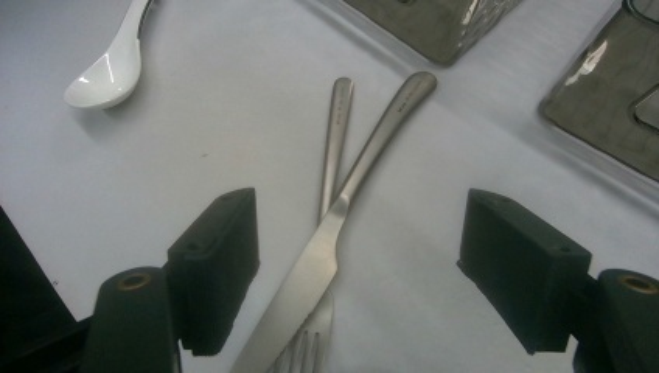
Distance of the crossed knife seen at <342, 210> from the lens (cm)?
The crossed knife seen at <342, 210> sits about 18.5 cm away.

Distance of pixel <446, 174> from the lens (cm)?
Estimated at 19.9 cm.

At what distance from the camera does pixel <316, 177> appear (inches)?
It's about 7.9 in away.

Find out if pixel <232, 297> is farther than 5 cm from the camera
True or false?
True.

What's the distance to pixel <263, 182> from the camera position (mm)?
202 mm or so.

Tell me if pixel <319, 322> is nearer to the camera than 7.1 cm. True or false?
False.

